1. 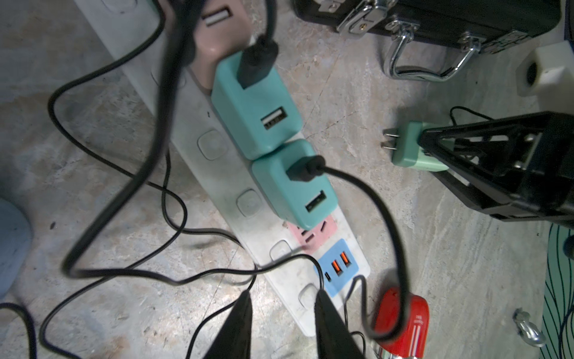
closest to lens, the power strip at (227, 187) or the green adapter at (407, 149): the power strip
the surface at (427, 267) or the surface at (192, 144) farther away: the surface at (427, 267)
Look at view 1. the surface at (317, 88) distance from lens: 183 mm
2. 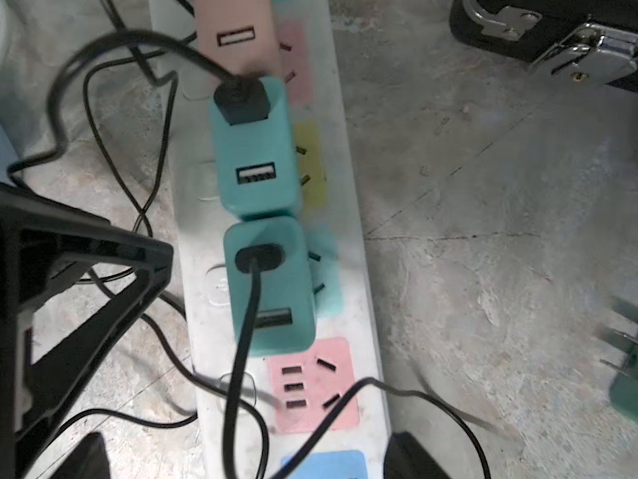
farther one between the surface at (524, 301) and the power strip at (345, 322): the surface at (524, 301)
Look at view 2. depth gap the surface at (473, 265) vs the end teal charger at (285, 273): 81 mm
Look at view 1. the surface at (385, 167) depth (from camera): 218 mm
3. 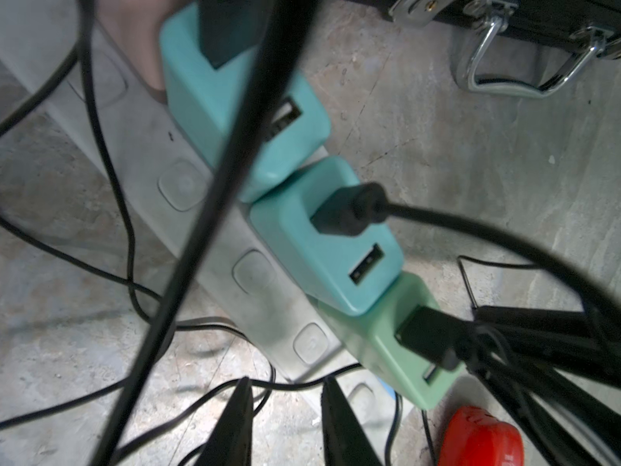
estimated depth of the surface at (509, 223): 223 mm
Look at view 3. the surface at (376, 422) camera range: 140 mm
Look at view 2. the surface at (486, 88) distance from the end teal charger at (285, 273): 141 mm
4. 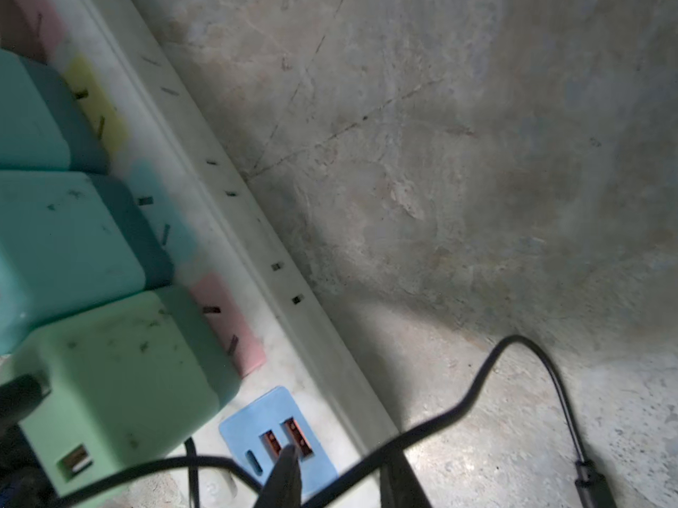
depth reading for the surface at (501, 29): 113 mm
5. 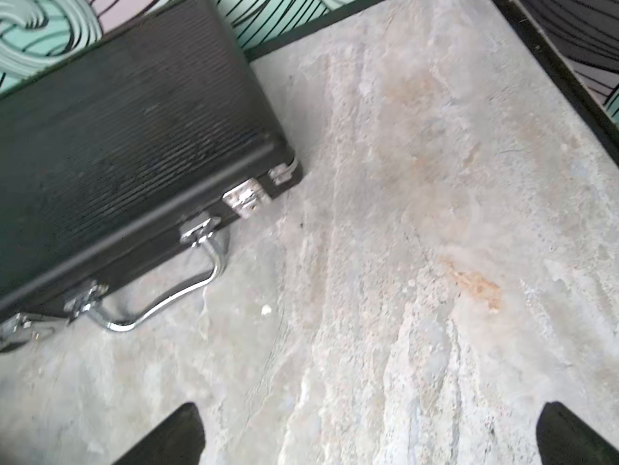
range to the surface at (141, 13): 374 mm
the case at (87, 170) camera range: 308 mm
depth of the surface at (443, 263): 266 mm
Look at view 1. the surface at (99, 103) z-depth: 127 mm
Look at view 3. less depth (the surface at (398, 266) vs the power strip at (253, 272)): the surface at (398, 266)
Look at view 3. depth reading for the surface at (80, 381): 106 mm
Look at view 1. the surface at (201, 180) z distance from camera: 124 mm
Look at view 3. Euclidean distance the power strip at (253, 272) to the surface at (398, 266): 56 mm
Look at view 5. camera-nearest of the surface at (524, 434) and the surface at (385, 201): the surface at (524, 434)
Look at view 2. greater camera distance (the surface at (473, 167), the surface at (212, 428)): the surface at (473, 167)
